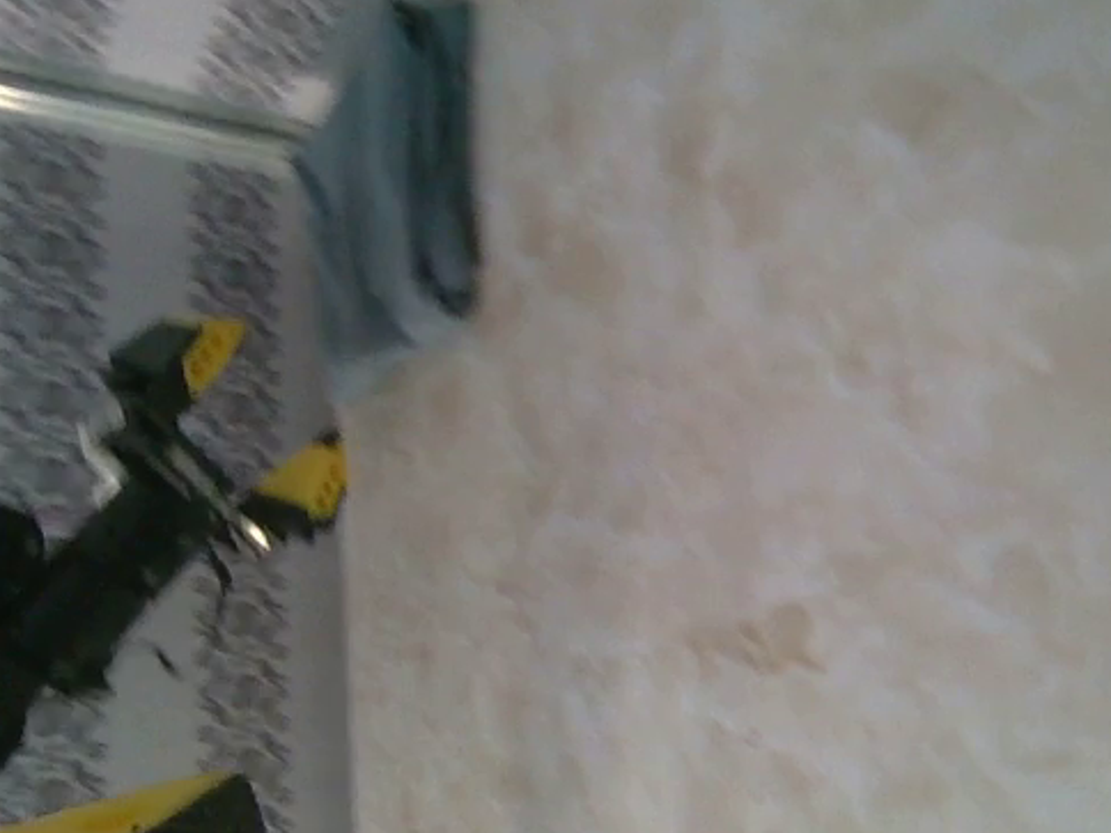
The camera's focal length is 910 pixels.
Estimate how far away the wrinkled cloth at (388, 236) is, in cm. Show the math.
Physical size ≈ 20.9 cm
Endpoints: (382, 24), (392, 363)
Size in pixels = √((392 - 382)² + (363 - 24)²) = 339 px
Depth = focal length · physical size / size in pixels = 910 · 20.9 / 339 = 56.1 cm
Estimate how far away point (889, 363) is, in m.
0.306
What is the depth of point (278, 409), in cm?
78.3
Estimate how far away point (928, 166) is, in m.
0.294
